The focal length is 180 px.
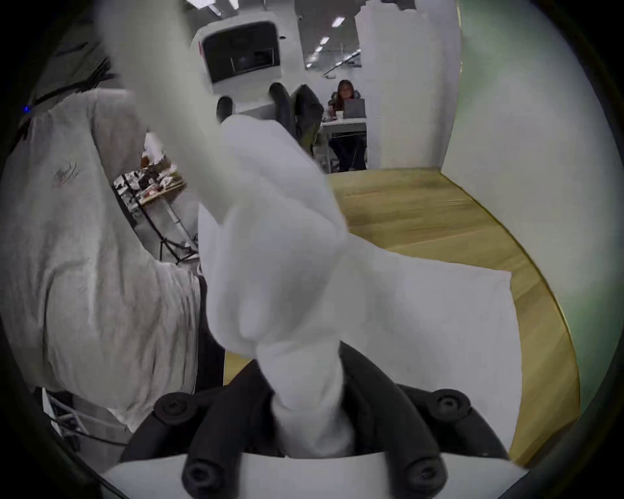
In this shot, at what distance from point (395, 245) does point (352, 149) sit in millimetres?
1892

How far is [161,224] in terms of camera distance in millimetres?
1475

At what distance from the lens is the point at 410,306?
231 millimetres

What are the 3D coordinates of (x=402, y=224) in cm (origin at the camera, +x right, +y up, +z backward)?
(21.1, 5.9, -39.8)

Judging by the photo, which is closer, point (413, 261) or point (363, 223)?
point (413, 261)

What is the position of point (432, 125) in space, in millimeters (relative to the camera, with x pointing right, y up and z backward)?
(462, 476, -501)

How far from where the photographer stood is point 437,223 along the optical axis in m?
0.39

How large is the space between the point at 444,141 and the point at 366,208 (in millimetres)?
515

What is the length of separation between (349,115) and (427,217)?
166.3 cm

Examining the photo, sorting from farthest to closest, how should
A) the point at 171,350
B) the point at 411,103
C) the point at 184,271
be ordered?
1. the point at 411,103
2. the point at 184,271
3. the point at 171,350

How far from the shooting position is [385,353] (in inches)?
7.74

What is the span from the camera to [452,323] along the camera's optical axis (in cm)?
19.7

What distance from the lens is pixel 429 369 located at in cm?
16.6

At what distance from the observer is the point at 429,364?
17.0 cm

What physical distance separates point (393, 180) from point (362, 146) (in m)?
1.54

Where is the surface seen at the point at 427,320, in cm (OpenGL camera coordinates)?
(15.9, -9.7, -21.1)

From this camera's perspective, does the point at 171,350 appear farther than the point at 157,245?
No

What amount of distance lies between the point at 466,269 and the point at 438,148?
1.902 ft

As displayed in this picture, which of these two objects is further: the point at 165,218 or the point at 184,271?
the point at 165,218

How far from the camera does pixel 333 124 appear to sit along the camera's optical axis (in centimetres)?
143.5

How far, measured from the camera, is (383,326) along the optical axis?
22.2 cm

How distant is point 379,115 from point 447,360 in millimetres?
698

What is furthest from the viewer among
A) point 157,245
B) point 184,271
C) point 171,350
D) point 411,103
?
point 157,245
